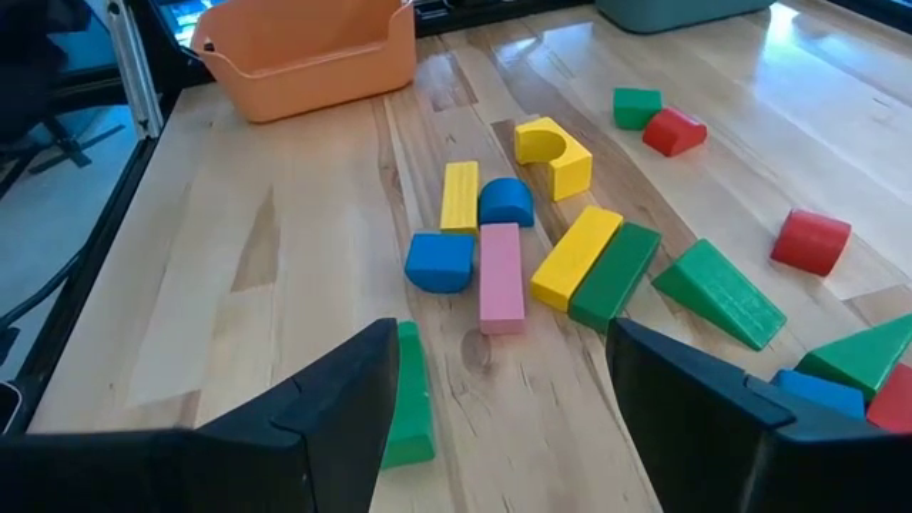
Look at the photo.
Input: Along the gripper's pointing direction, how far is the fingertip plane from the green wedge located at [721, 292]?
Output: 5.0 inches.
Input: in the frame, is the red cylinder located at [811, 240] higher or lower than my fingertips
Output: The red cylinder located at [811, 240] is higher in the frame.
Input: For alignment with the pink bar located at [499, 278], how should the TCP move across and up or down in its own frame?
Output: The alignment correction needed for the pink bar located at [499, 278] in the tool frame is 0.4 inches right and 2.0 inches down.
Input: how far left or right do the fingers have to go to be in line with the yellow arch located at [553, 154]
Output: 2.2 inches right, roughly.
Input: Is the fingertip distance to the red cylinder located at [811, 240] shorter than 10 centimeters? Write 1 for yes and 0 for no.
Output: 0
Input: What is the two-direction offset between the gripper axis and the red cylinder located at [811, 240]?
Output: You'd move 7.2 inches right and 1.0 inches down.
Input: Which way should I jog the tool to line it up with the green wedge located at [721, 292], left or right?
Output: Right for the green wedge located at [721, 292].
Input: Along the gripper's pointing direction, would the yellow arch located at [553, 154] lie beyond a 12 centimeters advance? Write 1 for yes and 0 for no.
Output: 1
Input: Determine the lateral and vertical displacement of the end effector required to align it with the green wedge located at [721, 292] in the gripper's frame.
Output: It's 4.9 inches right and 1.9 inches down in the gripper's frame.
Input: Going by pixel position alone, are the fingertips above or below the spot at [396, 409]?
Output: The fingertips appear above the spot at [396, 409] in the photo.
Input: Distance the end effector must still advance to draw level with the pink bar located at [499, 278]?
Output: About 6.0 inches.
